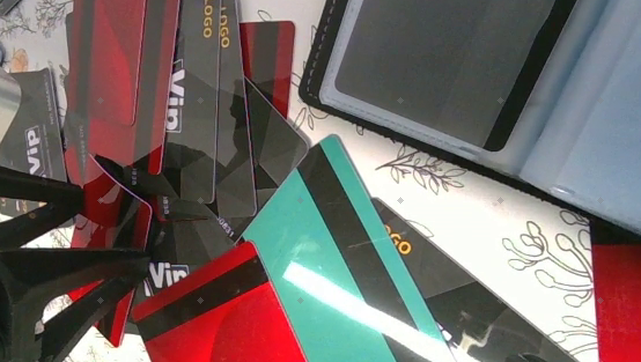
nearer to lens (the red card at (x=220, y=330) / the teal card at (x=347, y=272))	teal card
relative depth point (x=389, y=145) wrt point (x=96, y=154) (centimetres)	-6.9
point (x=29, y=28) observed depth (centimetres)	25.8
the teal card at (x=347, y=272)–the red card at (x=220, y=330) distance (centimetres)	6.7
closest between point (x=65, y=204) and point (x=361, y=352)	point (x=361, y=352)
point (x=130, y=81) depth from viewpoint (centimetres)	21.5
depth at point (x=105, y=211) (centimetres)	23.0
